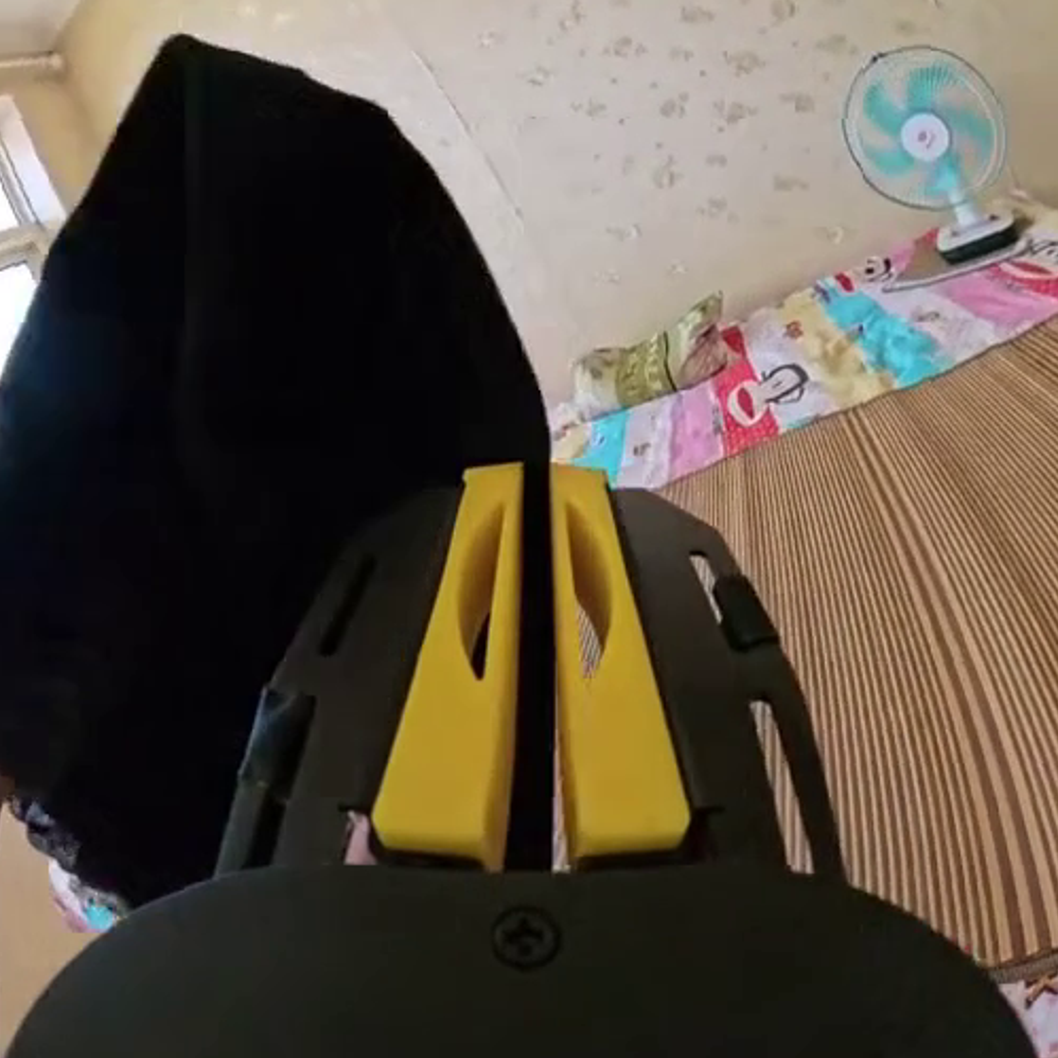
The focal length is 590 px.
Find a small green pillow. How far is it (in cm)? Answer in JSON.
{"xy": [683, 355], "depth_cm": 128.9}
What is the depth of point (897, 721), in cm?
38.5
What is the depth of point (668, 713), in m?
0.070
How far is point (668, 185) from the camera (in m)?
1.333
